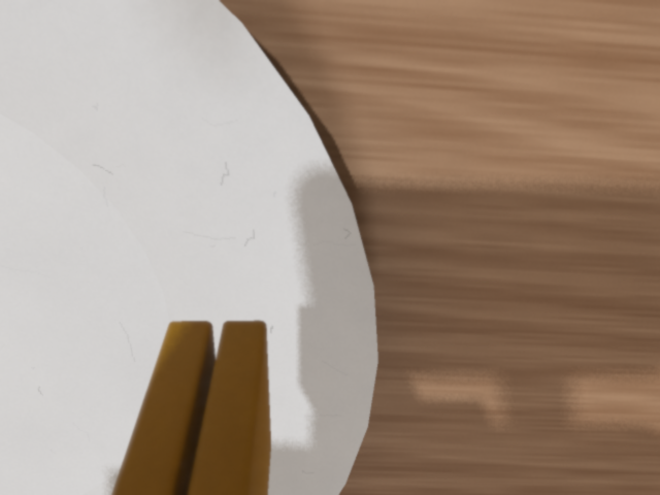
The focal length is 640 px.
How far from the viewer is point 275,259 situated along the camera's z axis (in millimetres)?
117

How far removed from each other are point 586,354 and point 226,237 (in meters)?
0.086

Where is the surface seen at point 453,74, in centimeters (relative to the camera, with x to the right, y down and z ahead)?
(2.2, -3.1, 11.5)

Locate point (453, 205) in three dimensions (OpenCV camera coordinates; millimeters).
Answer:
(25, -8, 127)

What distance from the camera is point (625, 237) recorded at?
132 millimetres

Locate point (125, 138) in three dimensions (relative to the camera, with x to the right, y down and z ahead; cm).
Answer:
(-3.5, -1.8, 10.9)

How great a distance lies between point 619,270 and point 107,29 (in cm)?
10.9

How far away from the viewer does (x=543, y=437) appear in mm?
156

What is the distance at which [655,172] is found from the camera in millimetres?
125

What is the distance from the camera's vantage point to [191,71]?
10.0cm

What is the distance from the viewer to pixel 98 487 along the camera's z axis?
0.153 m

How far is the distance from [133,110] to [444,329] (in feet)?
0.258

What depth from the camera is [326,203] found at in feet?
0.358

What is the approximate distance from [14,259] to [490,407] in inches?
4.27

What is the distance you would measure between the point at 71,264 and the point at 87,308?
10mm

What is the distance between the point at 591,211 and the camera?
12.9 cm

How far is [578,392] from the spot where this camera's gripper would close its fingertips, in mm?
105

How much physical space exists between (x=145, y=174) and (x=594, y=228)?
3.49 inches

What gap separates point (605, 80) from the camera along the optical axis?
0.117m
